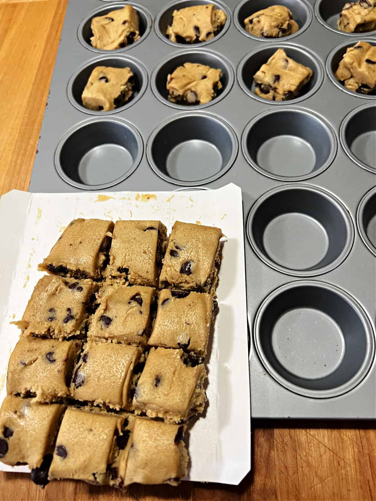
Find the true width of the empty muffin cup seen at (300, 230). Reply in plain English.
Around 5.1 cm across.
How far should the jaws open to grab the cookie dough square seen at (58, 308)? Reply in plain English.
I'd put it at 2.6 cm.
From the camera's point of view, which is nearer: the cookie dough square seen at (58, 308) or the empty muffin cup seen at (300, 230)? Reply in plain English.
The cookie dough square, by the look of it.
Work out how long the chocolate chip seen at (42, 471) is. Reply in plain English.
1.2 cm.
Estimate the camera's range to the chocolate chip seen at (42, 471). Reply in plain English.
17.3 cm from the camera.
